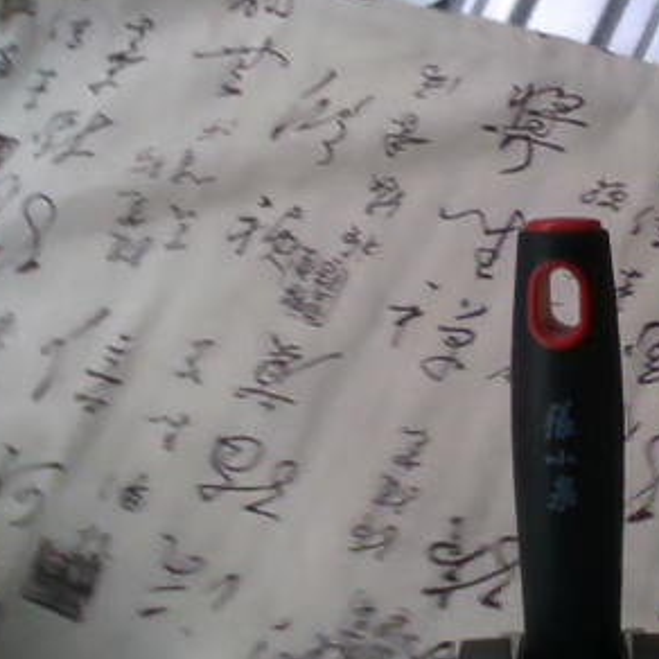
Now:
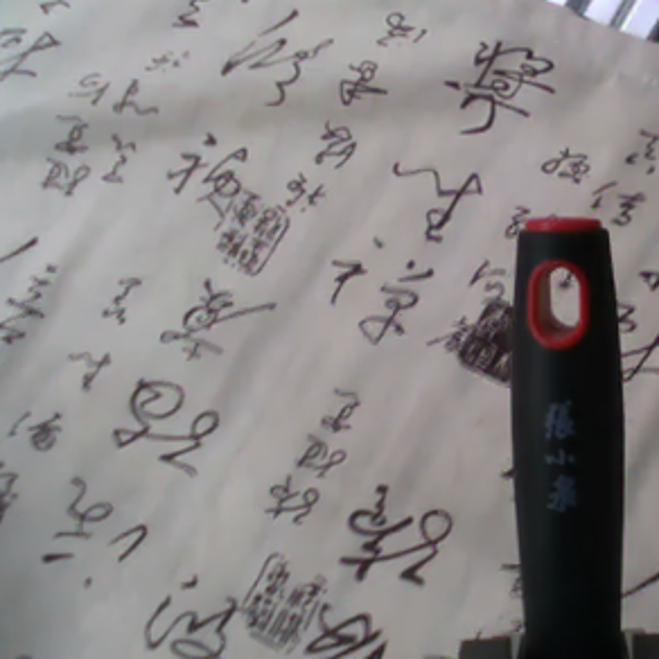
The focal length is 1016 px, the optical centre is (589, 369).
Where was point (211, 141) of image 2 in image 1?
[266, 202]
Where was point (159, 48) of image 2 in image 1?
[207, 118]
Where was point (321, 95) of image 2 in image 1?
[366, 150]
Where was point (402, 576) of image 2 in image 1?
[482, 602]
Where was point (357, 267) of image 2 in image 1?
[415, 310]
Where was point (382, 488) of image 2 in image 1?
[457, 520]
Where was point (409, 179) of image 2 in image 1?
[456, 221]
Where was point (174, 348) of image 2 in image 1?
[250, 403]
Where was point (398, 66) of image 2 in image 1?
[437, 115]
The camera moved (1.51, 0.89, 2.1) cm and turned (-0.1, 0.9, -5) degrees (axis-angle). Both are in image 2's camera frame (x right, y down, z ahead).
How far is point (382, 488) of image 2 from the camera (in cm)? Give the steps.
Match in image 1: (457, 520)
Lens distortion: small
Corrected for the turn = (457, 520) rotated by (0.1, -0.9, 5) degrees = (428, 506)
Shift in x = 428 − 382 = 46 px
Pixels from centre = 428 − 589 = -161 px
Depth = (focal length × move right − pixels from centre × move ahead) ÷ shift = (1016 × 1.51 − (-161) × 2.1) ÷ 46 = (1534.16 − (-338.1)) ÷ 46 = 1872.26 ÷ 46 = 40.7 cm
